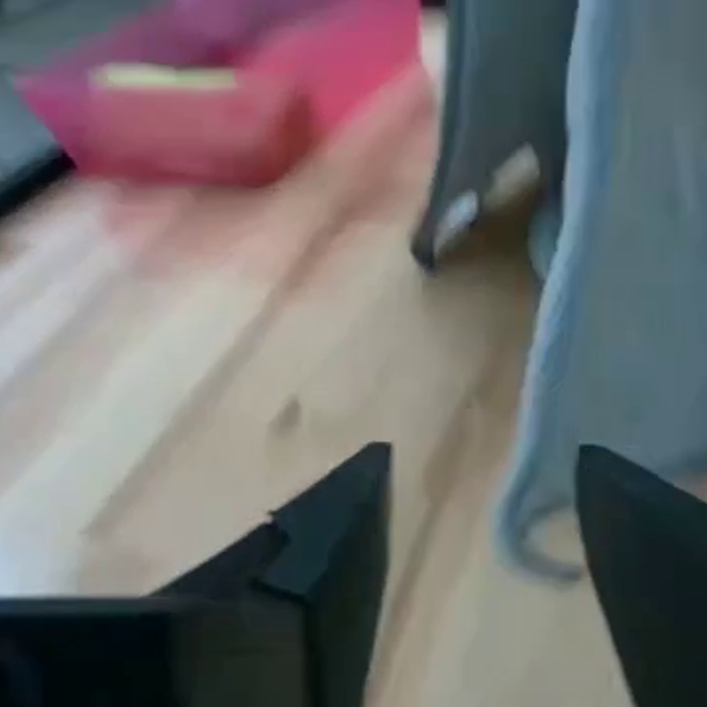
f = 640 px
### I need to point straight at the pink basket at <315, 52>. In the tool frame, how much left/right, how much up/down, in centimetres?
8.1 left, then 10.1 up

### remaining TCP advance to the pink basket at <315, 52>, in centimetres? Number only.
33.8

